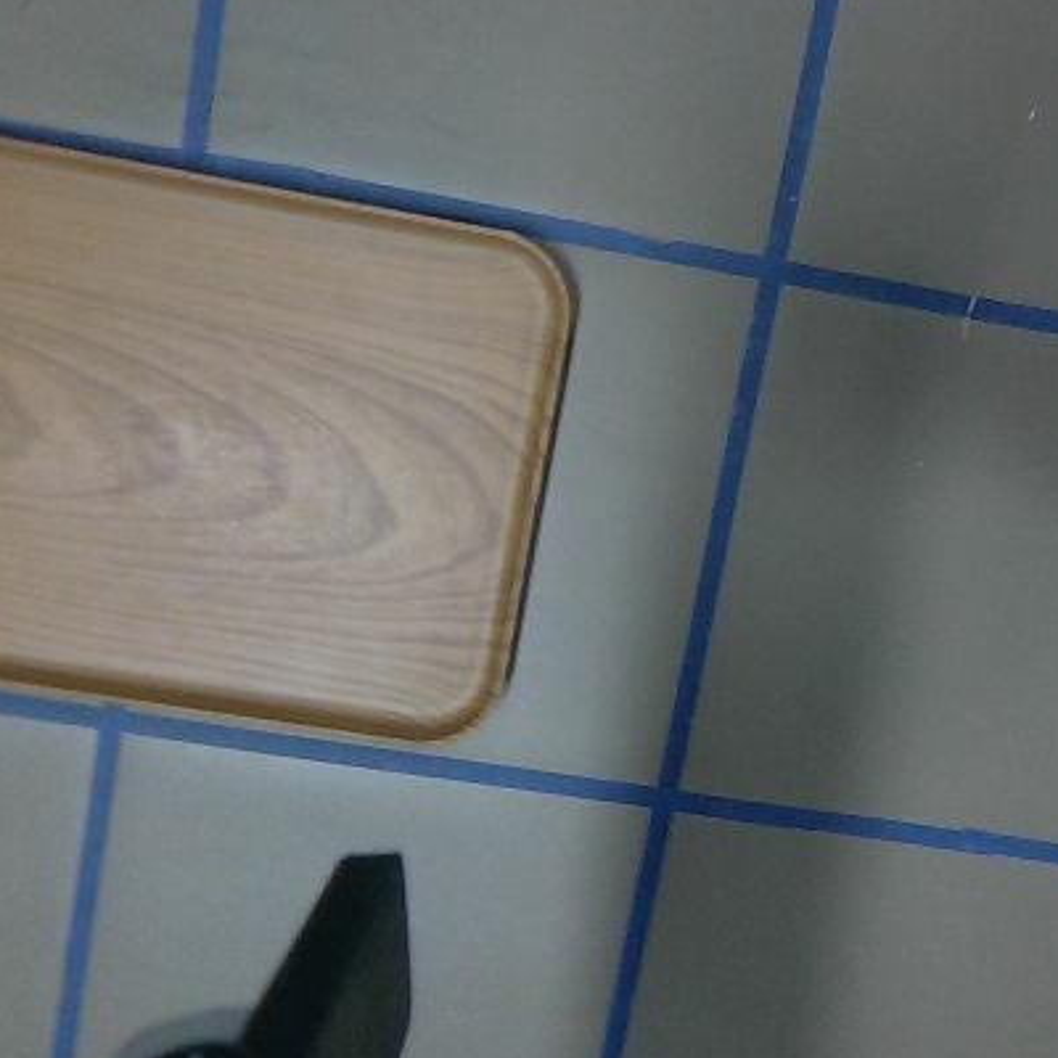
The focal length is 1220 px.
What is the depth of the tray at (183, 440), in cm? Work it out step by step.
True size ~ 22.3 cm
Edges: (123, 697), (205, 177)
Size in the image = sqrt((205 - 123)**2 + (697 - 177)**2) = 526 px
Depth = focal length * true size / size in the image = 1220 * 22.3 / 526 = 51.7 cm
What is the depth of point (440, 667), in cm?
53.1
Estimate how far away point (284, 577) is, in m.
0.520
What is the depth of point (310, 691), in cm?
52.8
